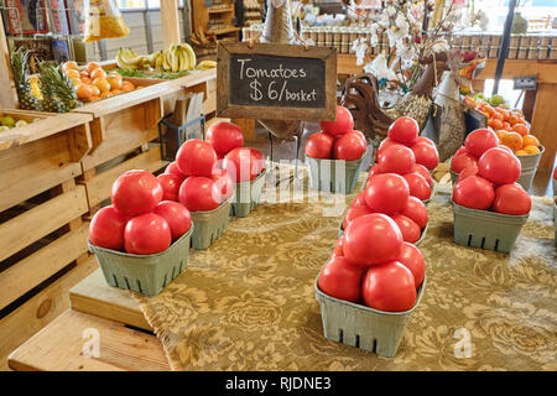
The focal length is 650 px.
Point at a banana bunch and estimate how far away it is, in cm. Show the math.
Pixel: (178, 58)
Edge pixels: (155, 67), (194, 55)
Size in the image = sqrt((194 - 155)^2 + (67 - 55)^2) = 41 px
Physical size ≈ 15.6 cm
Depth = focal length * physical size / size in the image = 650 * 15.6 / 41 = 247.3 cm
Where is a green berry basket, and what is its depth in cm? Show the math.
Pixel: (364, 323)
Edge pixels: (321, 316), (404, 331)
Size in the image = sqrt((404 - 321)^2 + (331 - 316)^2) = 84 px
Physical size ≈ 11.8 cm
Depth = focal length * physical size / size in the image = 650 * 11.8 / 84 = 91.3 cm
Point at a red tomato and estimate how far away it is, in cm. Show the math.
Pixel: (371, 240)
Edge pixels: (343, 248), (400, 232)
Size in the image = sqrt((400 - 343)^2 + (248 - 232)^2) = 59 px
Physical size ≈ 8.2 cm
Depth = focal length * physical size / size in the image = 650 * 8.2 / 59 = 90.3 cm
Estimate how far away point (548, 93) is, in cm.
298.6
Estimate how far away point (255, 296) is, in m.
1.021
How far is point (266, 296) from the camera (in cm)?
102.1
